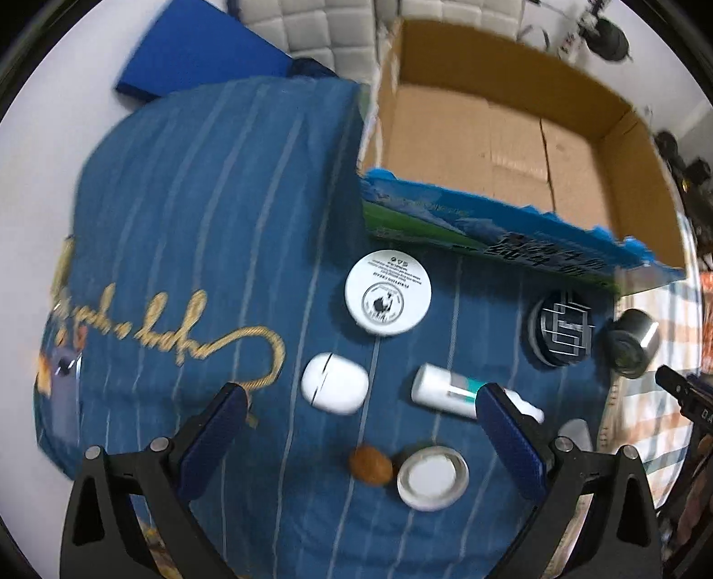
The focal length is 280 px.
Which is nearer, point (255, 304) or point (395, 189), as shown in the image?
point (395, 189)

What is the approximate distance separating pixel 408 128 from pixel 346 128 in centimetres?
7.4

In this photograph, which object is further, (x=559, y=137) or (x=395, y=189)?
(x=559, y=137)

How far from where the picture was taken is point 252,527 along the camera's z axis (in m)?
0.21

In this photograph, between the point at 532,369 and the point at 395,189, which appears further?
the point at 532,369

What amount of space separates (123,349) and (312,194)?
293 millimetres

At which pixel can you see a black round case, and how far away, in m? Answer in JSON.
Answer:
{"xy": [562, 333], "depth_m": 0.218}

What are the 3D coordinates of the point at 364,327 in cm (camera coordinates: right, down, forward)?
(0.6, 3.1, 22.4)

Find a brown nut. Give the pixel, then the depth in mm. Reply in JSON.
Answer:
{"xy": [370, 465], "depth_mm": 203}

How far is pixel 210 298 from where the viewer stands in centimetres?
25.6

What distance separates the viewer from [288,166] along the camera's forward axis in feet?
0.92

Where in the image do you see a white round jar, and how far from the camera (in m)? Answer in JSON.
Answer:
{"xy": [388, 292], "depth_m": 0.227}

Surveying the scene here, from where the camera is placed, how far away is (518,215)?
162 mm

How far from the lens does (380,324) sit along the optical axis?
222 millimetres

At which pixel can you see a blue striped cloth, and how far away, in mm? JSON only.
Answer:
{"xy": [200, 199], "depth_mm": 270}

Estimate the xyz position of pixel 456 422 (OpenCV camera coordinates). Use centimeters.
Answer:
(9.4, 12.3, 22.7)

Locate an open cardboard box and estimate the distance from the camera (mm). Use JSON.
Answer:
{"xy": [494, 145], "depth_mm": 285}

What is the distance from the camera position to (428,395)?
216 millimetres

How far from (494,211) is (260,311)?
0.708 feet

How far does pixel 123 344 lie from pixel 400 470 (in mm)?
338

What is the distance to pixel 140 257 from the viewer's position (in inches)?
10.19

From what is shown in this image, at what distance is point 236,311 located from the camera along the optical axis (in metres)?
0.25

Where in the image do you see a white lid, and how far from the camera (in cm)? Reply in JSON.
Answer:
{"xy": [432, 478], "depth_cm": 19.9}
